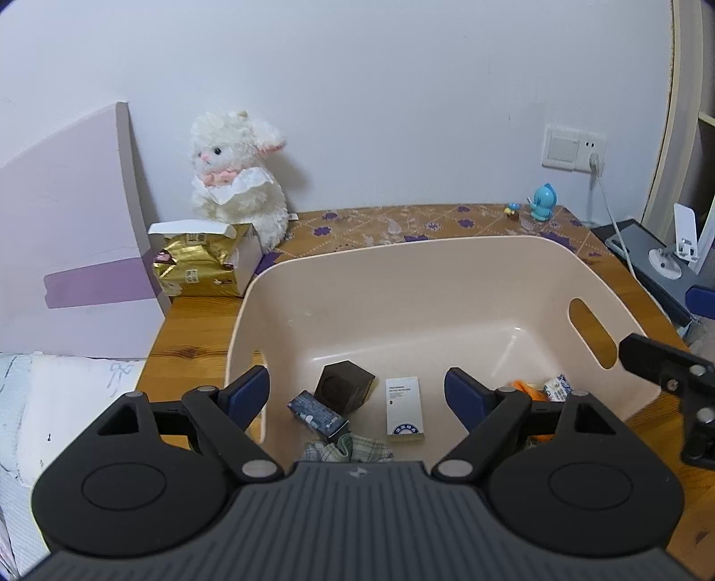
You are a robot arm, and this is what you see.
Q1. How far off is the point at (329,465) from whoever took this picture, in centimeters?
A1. 6.1 centimeters.

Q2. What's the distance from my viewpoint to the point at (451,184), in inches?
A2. 23.5 inches.

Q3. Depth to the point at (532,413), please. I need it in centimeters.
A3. 8.7 centimeters.

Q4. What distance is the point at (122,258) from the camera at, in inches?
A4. 20.6 inches.

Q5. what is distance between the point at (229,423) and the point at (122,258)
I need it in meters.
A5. 0.619 meters.

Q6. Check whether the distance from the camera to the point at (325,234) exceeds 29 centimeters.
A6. Yes.

